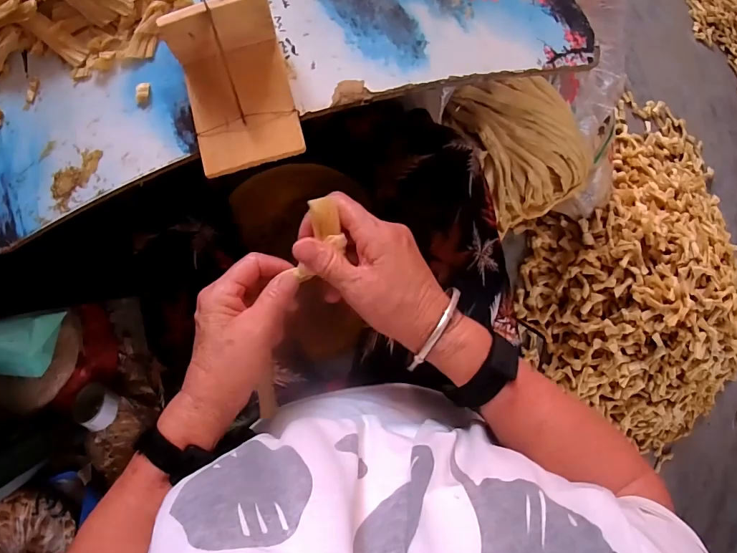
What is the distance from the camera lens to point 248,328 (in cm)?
29.8

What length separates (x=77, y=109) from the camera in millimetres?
291

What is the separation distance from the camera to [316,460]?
22.9 centimetres

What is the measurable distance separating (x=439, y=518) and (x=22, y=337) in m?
0.63

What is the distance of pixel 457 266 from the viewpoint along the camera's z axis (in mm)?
438

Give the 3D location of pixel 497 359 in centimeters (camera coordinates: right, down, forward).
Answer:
(8.9, 5.3, 29.0)

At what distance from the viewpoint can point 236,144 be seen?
0.29 metres

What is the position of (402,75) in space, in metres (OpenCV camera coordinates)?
(0.031, -0.157, 0.319)

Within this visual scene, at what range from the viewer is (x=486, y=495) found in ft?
0.64

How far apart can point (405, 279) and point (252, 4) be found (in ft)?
0.71

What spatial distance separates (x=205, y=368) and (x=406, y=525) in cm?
17.1

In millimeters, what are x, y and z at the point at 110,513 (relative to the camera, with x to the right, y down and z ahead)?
(-181, 163, 239)

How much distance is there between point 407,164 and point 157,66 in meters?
0.26

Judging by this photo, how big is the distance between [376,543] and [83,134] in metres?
0.36

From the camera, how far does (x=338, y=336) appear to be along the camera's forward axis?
624mm

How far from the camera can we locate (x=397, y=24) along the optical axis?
1.048 feet

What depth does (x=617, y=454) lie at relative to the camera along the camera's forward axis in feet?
0.90

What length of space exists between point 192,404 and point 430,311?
176 mm
